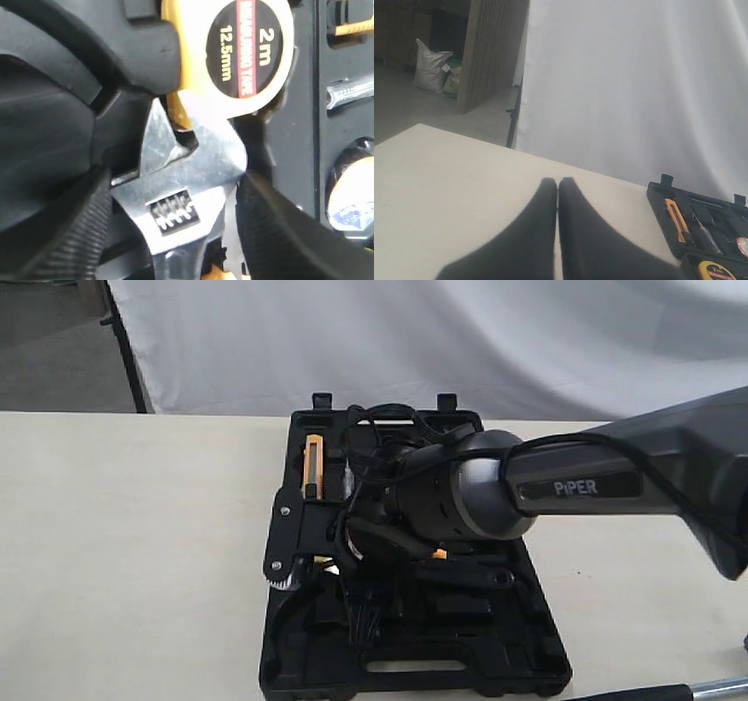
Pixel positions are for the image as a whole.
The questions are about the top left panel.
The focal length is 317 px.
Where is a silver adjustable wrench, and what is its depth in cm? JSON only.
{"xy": [187, 165], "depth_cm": 11.8}
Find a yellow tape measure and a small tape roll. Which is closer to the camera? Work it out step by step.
Yellow tape measure: pixel (232, 35), depth ≈ 13.1 cm
Small tape roll: pixel (349, 198), depth ≈ 19.4 cm
Compare the depths: 13.1 < 19.4
Closer to the camera: yellow tape measure
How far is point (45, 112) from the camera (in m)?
0.11
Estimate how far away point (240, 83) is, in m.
0.14
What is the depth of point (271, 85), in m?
0.15
